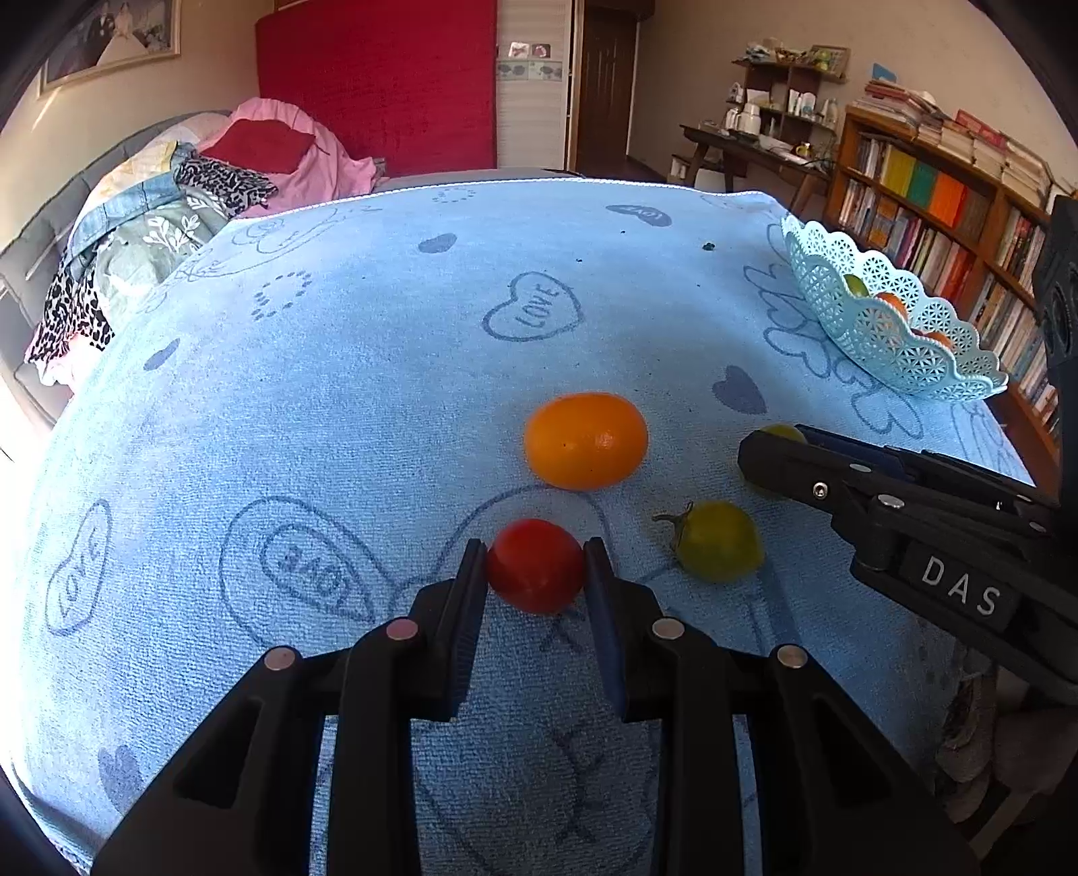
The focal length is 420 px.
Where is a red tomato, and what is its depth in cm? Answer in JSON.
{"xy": [533, 560], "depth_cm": 10.7}
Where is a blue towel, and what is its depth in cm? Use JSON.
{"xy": [294, 442], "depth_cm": 16.3}
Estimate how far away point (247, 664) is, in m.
0.100
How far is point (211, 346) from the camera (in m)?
0.210
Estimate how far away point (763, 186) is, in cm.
195.4
